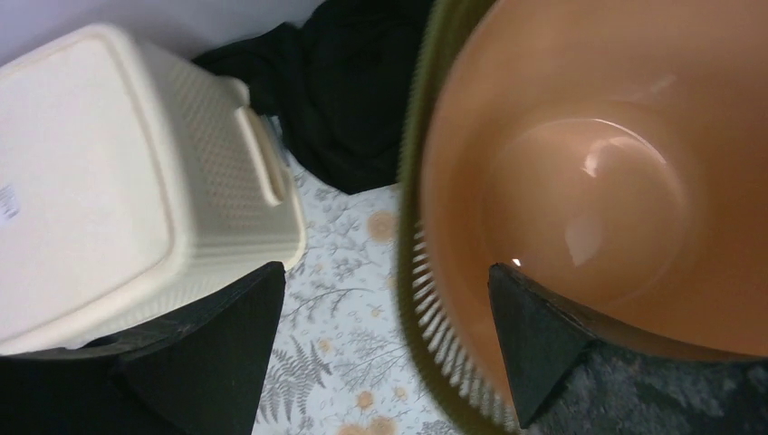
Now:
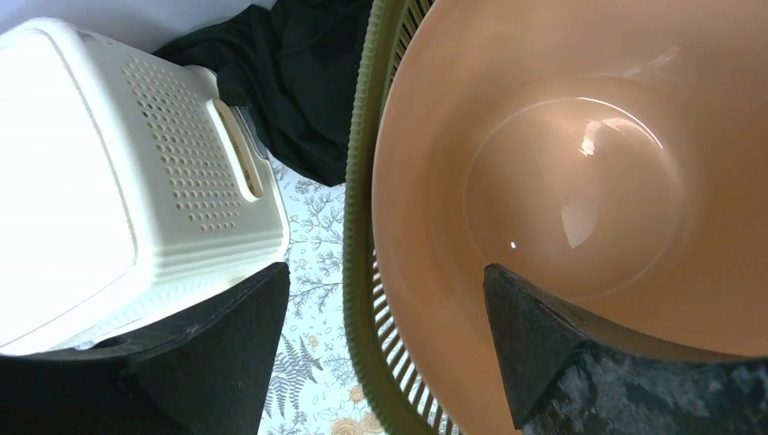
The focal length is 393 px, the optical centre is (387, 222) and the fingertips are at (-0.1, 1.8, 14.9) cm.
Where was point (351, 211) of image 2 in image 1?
[399, 207]
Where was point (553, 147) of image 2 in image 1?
[561, 164]
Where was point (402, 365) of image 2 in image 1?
[445, 351]
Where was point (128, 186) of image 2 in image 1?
[169, 179]
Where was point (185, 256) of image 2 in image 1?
[214, 250]
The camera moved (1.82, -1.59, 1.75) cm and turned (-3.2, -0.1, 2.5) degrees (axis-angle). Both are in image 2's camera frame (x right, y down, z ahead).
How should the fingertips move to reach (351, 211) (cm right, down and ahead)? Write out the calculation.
In image 1: (399, 207)
Lens distortion: small
Corrected for the turn = (399, 207) rotated by (3.2, 0.1, -2.5) degrees = (399, 184)
Disparity in x = 399 − 351 = 48 px
Pixels from centre = 399 − 387 = 12 px
Depth = (focal length × move right − pixels from centre × move ahead) ÷ disparity = (393 × 1.82 − 12 × 1.75) ÷ 48 = (715.26 − 21) ÷ 48 = 694.26 ÷ 48 = 14.5 cm
Right of the camera = (x − centre x) × depth ÷ focal length = (351 − 387) × 14.5 ÷ 393 = -1.3 cm
Down from the camera = (y − centre y) × depth ÷ focal length = (211 − 222) × 14.5 ÷ 393 = -0.4 cm
From the fingertips = (right, down, depth) − fingertips = (-1.3, -0.4, 14.5) − (-0.1, 1.8, 14.9) = (-1.2, -2.2, -0.4) cm
If I closed now, would that point be between the fingertips? maybe
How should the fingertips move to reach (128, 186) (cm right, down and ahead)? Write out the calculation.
In image 1: (169, 179)
Lens distortion: small
Corrected for the turn = (169, 179) rotated by (3.2, 0.1, -2.5) degrees = (166, 166)
Disparity in x = 166 − 128 = 38 px
Pixels from centre = 166 − 387 = -221 px
Depth = (focal length × move right − pixels from centre × move ahead) ÷ disparity = (393 × 1.82 − (-221) × 1.75) ÷ 38 = (715.26 − (-386.75)) ÷ 38 = 1102.01 ÷ 38 = 29.0 cm
Right of the camera ≈ -19.4 cm
Down from the camera ≈ -2.7 cm
From the fingertips = (right, down, depth) − fingertips = (-19.4, -2.7, 29.0) − (-0.1, 1.8, 14.9) = (-19.3, -4.5, 14.1) cm
If I closed now, would that point be between the fingertips? no
